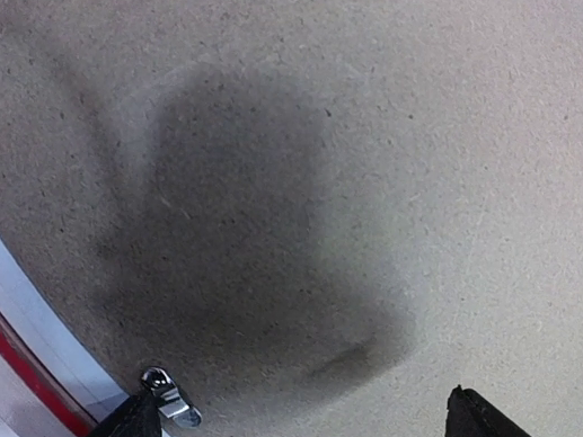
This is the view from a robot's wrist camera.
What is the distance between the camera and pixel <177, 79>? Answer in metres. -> Roughly 0.084 m from the viewpoint.
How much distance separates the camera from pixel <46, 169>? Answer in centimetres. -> Roughly 7.9 cm.
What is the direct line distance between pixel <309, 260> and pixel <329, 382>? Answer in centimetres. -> About 3.8 cm.
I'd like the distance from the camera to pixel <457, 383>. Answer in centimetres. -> The camera is 12.1 cm from pixel <457, 383>.
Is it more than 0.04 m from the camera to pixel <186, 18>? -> Yep
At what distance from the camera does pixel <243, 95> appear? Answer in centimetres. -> Looks like 8.9 cm.
